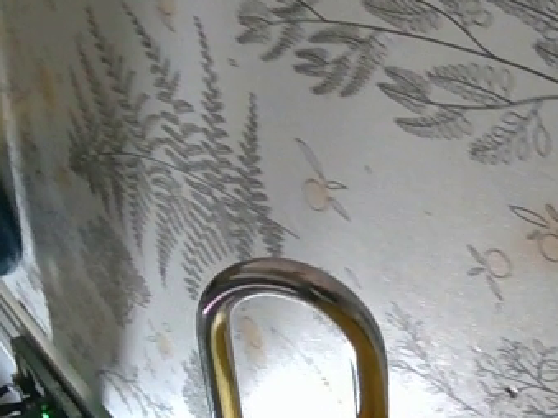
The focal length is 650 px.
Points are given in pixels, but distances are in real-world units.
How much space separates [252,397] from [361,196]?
0.105 metres

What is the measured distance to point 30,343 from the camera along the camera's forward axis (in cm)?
51.1

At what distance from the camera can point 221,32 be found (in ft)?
0.545

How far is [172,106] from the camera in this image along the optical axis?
0.200m

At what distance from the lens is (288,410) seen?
19.8 centimetres

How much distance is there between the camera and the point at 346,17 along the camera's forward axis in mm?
127

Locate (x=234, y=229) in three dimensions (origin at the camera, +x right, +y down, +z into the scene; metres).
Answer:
(-0.013, 0.006, 0.192)

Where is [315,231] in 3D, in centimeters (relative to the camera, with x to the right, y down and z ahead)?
(0.9, 0.5, 15.8)

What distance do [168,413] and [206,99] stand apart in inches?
6.63

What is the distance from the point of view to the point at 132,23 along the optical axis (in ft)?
0.674

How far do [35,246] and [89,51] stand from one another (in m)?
0.194

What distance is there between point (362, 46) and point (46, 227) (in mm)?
277

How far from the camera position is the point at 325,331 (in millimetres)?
169

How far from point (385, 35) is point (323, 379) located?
0.319 ft

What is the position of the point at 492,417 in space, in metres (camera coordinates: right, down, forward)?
(0.044, 0.043, 0.126)

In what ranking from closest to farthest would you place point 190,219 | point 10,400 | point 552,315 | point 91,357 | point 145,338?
1. point 552,315
2. point 190,219
3. point 145,338
4. point 91,357
5. point 10,400

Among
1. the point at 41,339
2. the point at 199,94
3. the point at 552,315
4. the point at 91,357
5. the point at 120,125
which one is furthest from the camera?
the point at 41,339

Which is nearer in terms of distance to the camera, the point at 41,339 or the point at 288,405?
the point at 288,405

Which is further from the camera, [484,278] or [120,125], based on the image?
[120,125]

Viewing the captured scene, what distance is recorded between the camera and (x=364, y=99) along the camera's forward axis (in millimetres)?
130

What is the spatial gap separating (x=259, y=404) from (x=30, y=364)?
13.07 inches

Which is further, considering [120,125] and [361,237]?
[120,125]

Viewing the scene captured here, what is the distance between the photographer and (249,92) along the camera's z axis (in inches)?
6.45
